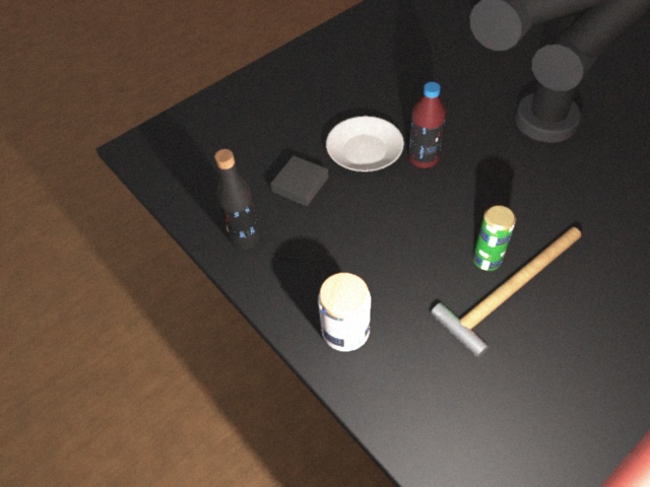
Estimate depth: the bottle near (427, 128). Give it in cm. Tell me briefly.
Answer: Around 118.2 cm.
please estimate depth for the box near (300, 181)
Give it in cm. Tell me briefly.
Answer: Close to 123.1 cm.
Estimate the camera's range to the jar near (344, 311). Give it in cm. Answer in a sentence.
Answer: It's about 92.9 cm away.
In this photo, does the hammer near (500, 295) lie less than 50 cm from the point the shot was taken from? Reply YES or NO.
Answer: NO
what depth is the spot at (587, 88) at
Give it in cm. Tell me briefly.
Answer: 139.4 cm or so.
